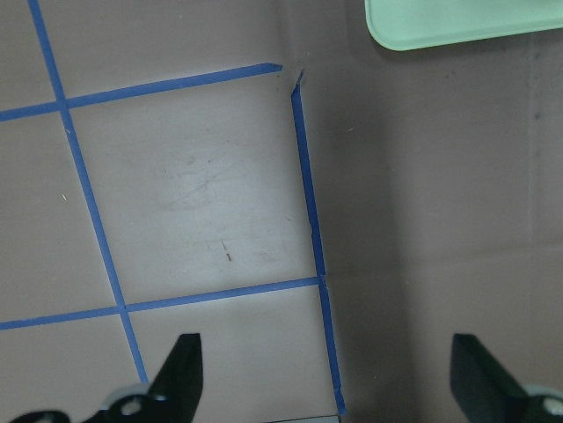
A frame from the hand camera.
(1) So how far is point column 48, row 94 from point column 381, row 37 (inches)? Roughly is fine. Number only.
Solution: 14
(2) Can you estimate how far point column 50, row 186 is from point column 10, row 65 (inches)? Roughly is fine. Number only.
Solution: 5
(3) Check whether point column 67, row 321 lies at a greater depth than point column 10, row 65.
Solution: yes
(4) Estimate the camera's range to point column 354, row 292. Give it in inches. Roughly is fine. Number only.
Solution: 20
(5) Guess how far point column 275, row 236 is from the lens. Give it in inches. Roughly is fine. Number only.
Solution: 19
